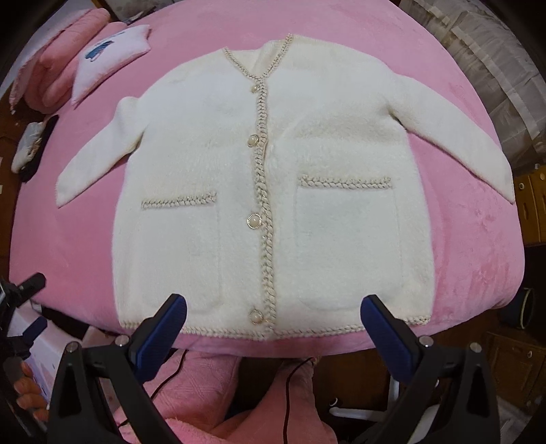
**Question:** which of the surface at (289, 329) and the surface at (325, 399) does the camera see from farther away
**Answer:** surface at (325, 399)

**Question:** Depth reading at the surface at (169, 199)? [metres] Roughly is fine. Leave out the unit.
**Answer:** 0.32

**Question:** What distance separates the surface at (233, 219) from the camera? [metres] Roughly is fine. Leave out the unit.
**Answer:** 0.30

